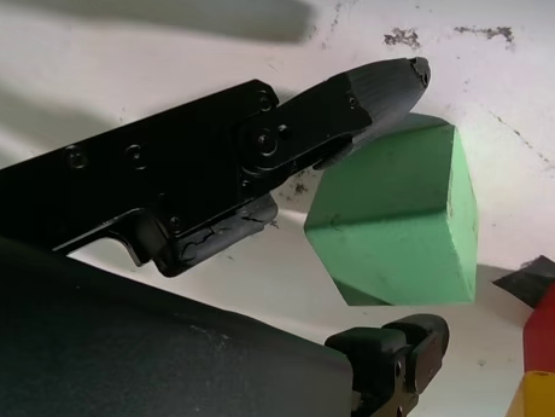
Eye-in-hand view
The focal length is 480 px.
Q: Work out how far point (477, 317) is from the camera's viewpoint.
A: Approx. 9.4 in.
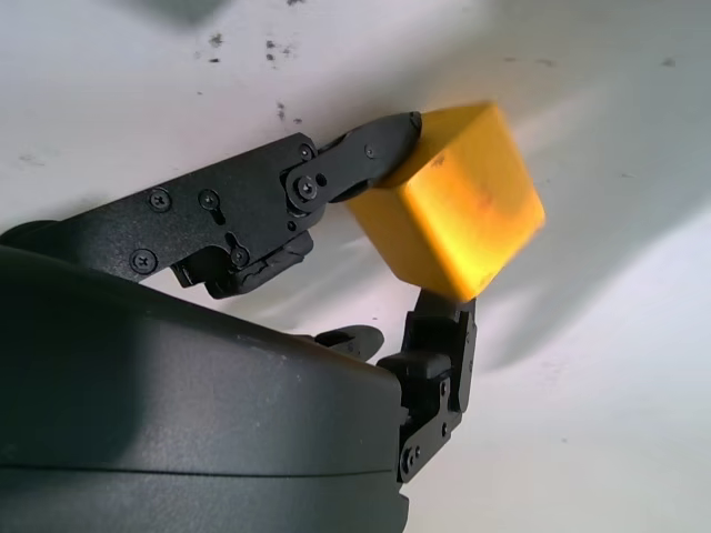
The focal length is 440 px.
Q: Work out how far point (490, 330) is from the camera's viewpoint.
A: Approx. 12.2 in.
